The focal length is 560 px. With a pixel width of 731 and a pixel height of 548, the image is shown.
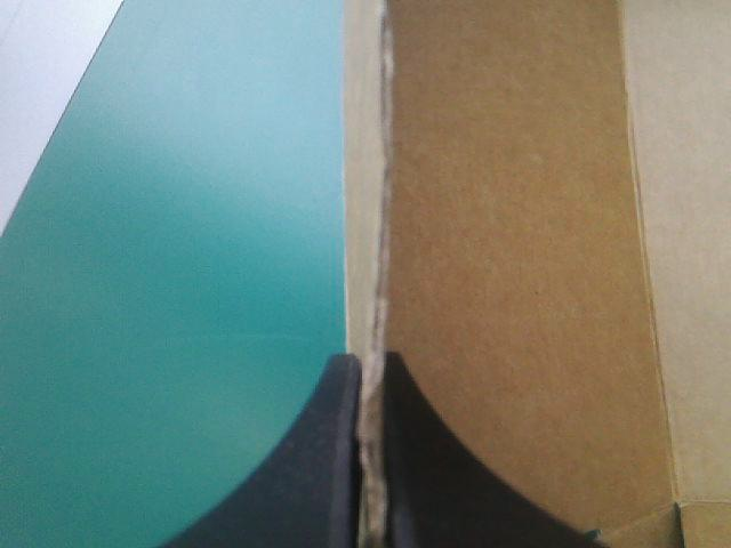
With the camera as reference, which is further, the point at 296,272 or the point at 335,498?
the point at 296,272

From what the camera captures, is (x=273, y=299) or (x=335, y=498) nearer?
(x=335, y=498)

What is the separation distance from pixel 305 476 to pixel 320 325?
269 mm

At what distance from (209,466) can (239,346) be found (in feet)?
0.25

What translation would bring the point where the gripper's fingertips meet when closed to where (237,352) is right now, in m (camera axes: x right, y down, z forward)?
(-0.081, 0.037, 0.244)

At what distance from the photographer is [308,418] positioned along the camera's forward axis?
89 millimetres

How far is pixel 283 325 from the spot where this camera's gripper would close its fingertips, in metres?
0.24

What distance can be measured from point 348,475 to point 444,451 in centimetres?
1.4

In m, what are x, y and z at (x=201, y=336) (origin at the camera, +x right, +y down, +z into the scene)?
(-0.106, 0.061, 0.378)

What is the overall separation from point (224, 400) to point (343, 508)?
0.31m

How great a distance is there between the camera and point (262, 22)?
1.307 ft

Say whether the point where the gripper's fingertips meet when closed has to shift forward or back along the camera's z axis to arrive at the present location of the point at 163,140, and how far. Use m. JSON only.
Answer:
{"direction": "forward", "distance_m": 0.303}

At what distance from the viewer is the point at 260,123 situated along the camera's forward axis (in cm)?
38.6

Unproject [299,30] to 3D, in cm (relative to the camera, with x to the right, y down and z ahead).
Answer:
(-4.1, -14.5, 38.0)

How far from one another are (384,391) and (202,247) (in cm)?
31.5

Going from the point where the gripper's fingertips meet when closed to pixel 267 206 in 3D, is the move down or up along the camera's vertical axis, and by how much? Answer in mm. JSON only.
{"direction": "up", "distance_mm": 58}

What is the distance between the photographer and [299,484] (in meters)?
0.07

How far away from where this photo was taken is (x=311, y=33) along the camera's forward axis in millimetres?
375

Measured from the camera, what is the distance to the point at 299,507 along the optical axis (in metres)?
0.07

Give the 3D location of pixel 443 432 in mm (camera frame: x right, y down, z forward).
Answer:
(12, 28, 85)

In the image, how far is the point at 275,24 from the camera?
0.39 meters

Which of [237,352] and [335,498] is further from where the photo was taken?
[237,352]

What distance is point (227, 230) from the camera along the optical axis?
1.257 ft

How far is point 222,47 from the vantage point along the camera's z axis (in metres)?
0.41

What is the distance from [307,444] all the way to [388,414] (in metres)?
0.01
